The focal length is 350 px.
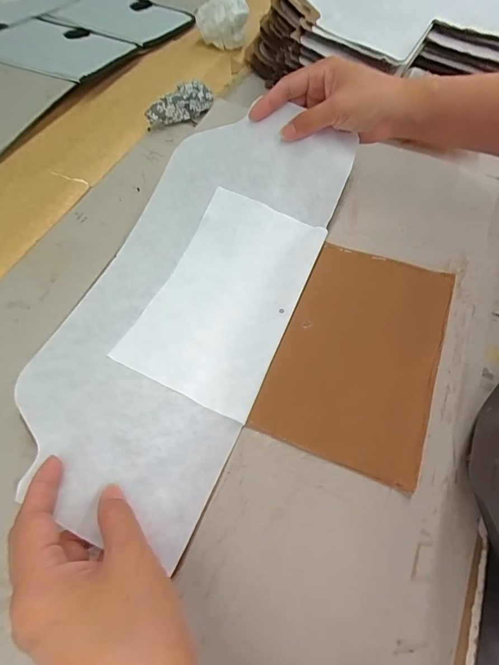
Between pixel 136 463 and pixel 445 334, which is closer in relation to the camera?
pixel 136 463

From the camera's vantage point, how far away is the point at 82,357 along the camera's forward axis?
0.286m

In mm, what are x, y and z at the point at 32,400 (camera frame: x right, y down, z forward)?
(-157, 50, 255)

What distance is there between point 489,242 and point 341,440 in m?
0.263

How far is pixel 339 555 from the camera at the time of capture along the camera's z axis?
0.772 ft

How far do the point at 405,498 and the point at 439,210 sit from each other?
297mm

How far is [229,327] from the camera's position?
0.312 m

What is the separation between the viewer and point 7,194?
386mm

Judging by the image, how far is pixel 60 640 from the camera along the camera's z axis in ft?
0.492

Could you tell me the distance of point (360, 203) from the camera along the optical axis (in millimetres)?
394

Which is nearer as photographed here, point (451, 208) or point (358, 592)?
point (358, 592)

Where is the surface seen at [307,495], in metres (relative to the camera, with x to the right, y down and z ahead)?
(0.042, 0.117, 0.253)

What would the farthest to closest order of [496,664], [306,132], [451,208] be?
[451,208]
[306,132]
[496,664]

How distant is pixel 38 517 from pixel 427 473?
0.252 metres

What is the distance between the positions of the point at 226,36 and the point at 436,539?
659mm

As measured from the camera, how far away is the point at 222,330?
31.1 centimetres

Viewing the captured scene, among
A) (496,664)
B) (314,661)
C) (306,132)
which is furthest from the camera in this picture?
(306,132)

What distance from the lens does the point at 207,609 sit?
0.223 m

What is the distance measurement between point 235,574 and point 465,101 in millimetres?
422

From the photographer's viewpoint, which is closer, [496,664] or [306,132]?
[496,664]

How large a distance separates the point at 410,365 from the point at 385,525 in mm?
126

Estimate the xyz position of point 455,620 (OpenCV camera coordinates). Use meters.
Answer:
(0.127, 0.178, 0.217)

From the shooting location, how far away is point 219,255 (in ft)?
1.134
